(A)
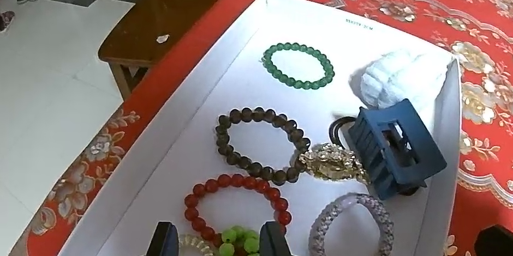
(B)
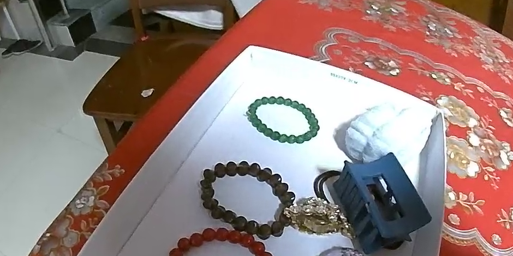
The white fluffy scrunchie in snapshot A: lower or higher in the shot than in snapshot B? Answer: Higher
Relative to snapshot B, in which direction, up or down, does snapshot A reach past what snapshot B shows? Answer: Down
